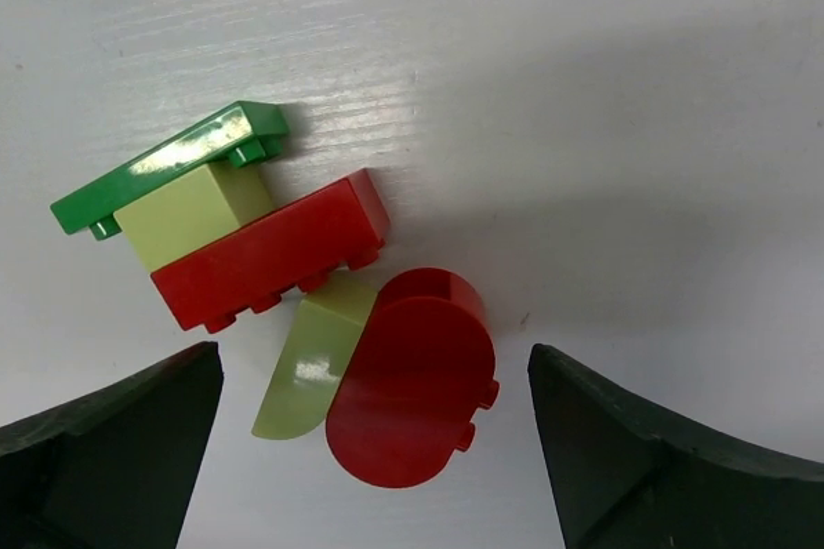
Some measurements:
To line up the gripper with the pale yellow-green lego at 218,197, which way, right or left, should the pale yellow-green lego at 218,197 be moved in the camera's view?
right

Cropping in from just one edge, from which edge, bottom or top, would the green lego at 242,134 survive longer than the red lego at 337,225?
bottom

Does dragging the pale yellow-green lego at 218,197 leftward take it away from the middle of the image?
yes

